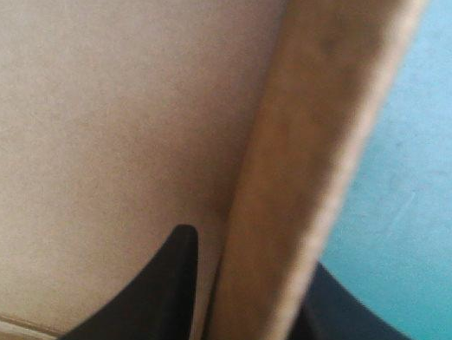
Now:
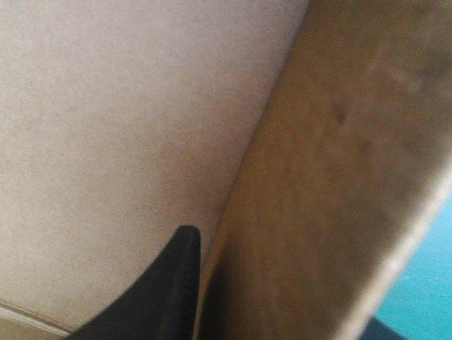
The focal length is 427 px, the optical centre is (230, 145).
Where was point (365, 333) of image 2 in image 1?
on the gripper
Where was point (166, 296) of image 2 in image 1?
on the gripper
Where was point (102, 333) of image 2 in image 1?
on the gripper
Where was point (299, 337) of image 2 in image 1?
on the gripper
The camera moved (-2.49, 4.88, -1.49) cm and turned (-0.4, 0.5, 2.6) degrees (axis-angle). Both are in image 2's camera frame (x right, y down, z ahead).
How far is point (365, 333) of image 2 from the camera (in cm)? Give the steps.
In image 1: it moves with the camera, so can't triangulate
Depth by eye ≈ 7.1 cm
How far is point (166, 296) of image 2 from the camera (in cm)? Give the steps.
In image 1: it moves with the camera, so can't triangulate
Depth by eye ≈ 8.2 cm
